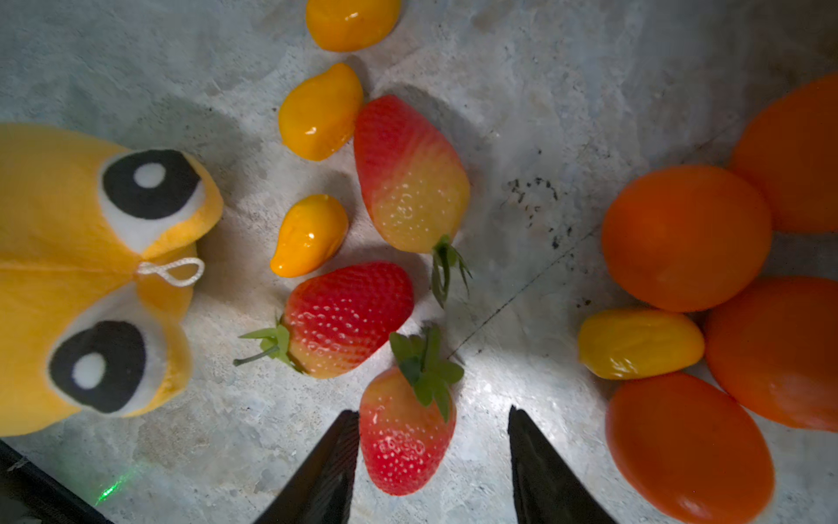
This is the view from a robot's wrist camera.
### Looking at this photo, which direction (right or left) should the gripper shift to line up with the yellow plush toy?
Left.

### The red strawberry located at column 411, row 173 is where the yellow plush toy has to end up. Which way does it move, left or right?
Right.

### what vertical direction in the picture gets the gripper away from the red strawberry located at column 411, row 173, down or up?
Down.

